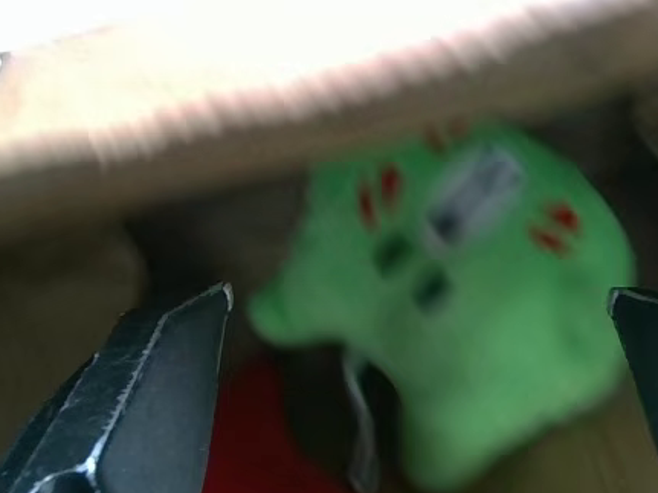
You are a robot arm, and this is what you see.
lens-to-point at [84, 428] distance (cm) = 6
real distance the point at [545, 208] to the point at [58, 409] (cm) = 12
lens-to-point at [96, 417] distance (cm) = 7
further back: the point at [208, 432] or the point at [58, 409] = point at [208, 432]
depth of the point at [539, 203] (cm) = 15
the point at [545, 208] depth value (cm) = 15
the point at [187, 484] z distance from camera (cm) = 8
